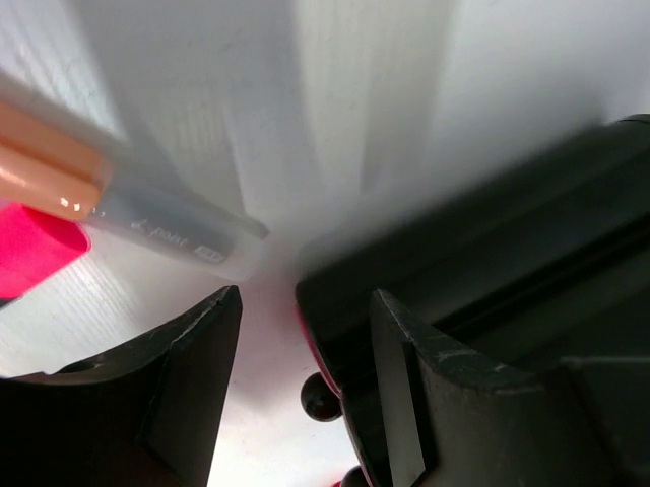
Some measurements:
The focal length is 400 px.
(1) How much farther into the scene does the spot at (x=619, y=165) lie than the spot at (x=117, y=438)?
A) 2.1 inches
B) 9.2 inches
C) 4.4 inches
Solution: C
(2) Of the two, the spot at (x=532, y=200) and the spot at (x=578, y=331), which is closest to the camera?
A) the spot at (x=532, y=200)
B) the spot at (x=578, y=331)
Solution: B
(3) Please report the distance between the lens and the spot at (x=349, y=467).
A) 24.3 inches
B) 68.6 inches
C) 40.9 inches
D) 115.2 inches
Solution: A
